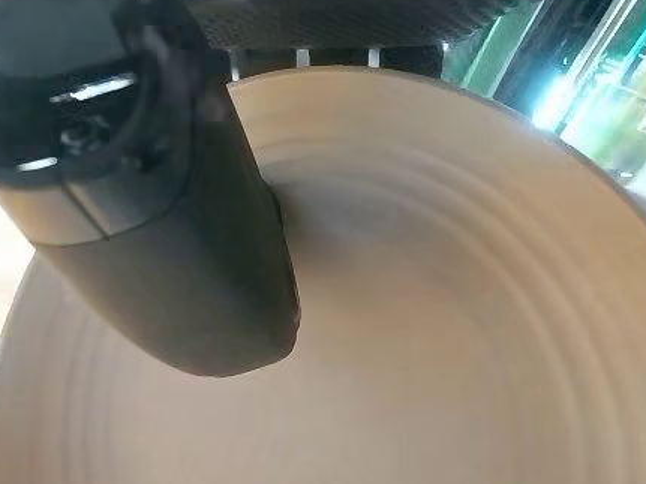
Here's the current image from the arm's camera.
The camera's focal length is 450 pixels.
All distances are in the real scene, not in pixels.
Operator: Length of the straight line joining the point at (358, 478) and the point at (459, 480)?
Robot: about 1.0 inches
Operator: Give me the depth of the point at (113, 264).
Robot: about 2.7 inches
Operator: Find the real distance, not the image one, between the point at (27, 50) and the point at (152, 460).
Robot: about 3.9 inches
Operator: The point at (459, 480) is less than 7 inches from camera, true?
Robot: yes
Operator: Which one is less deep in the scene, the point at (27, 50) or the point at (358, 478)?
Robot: the point at (27, 50)
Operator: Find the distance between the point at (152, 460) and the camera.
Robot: about 4.6 inches
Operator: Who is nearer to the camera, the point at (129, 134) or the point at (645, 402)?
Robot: the point at (129, 134)
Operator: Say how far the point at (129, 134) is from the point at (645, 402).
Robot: about 4.7 inches
